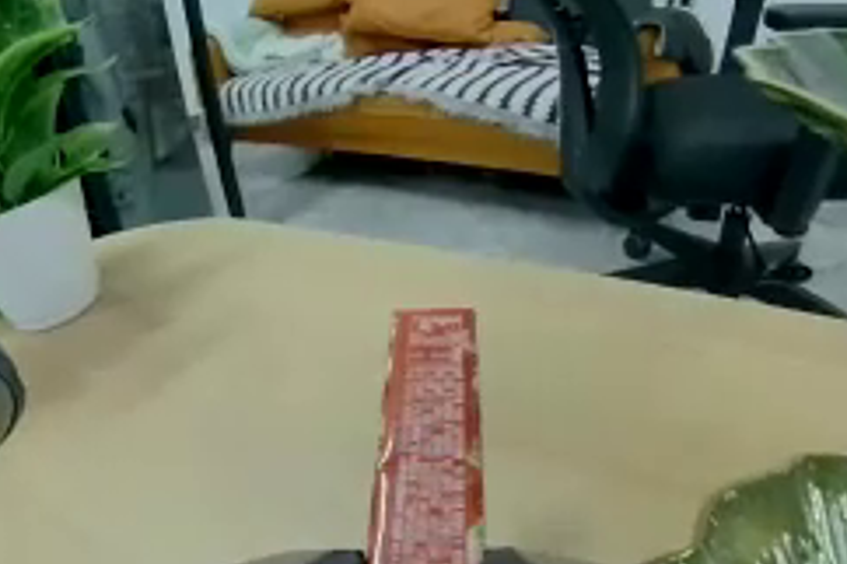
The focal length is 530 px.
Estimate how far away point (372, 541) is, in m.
0.115
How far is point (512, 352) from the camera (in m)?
0.294
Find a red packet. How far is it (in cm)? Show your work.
Pixel: (425, 509)
Opposite edges: (369, 530), (481, 530)
Size in pixels = 481 − 369 = 112 px
Real size ≈ 2.6 cm
Depth = focal length × real size / size in pixels = 530 × 2.6 / 112 = 12.3 cm
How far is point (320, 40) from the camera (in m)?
1.877
